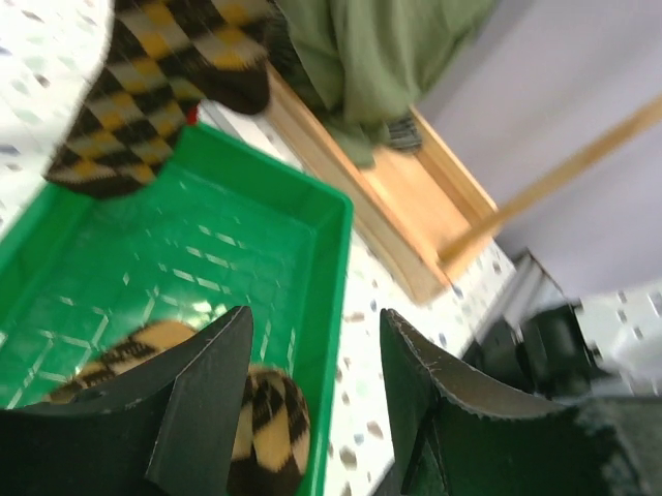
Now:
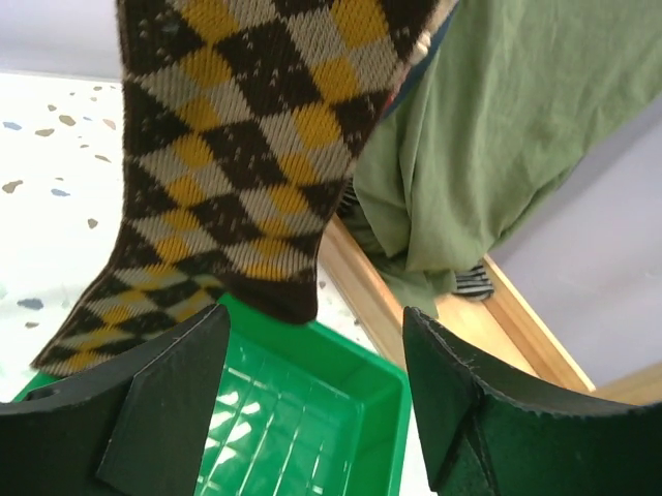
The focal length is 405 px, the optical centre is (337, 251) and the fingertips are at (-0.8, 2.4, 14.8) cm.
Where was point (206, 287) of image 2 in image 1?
[178, 100]
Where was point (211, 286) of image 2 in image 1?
[183, 99]
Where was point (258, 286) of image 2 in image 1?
[225, 77]
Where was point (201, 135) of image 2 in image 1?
out of view
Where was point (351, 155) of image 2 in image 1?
out of view
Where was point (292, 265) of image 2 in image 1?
[250, 54]
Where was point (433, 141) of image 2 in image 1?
out of view
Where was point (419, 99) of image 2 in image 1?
out of view
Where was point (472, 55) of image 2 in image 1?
out of view
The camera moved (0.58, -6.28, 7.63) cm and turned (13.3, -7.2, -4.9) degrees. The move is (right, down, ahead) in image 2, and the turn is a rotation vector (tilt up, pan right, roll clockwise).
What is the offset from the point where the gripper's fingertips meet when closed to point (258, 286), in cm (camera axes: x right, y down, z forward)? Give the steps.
Match in image 1: (225, 77)
Lens distortion: small
With the camera's turn undone = (225, 77) rotated by (-13.3, 7.2, 4.9) degrees = (294, 177)
Shift in y = 177 - 286 = -109 px
Pixels from centre = 177 - 251 = -74 px
Depth = (focal length · move down - pixels from centre · move ahead) / shift = (405 · (-6.28) - (-74) · 7.63) / (-109) = (-2543.4 - (-564.62)) / (-109) = -1978.78 / (-109) = 18.2 cm
Right of the camera = (x - centre x) · depth / focal length = (258 - 337) · 18.2 / 405 = -3.6 cm
Down from the camera = (y - centre y) · depth / focal length = (286 - 251) · 18.2 / 405 = 1.6 cm
Offset = (right, down, depth) - fingertips = (-3.6, 1.6, 18.2) - (-0.8, 2.4, 14.8) = (-2.8, -0.8, 3.4) cm
Would the fingertips close on that exact spot? no
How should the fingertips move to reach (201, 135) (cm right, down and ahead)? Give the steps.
Match in image 1: out of view, so can't triangulate
Depth by eye ≈ 13.5 cm
Right of the camera = (x - centre x) · depth / focal length = (201 - 337) · 13.5 / 405 = -4.5 cm
Down from the camera = (y - centre y) · depth / focal length = (135 - 251) · 13.5 / 405 = -3.9 cm
Offset = (right, down, depth) - fingertips = (-4.5, -3.9, 13.5) - (-0.8, 2.4, 14.8) = (-3.7, -6.3, -1.3) cm
Would the fingertips close on that exact spot? no
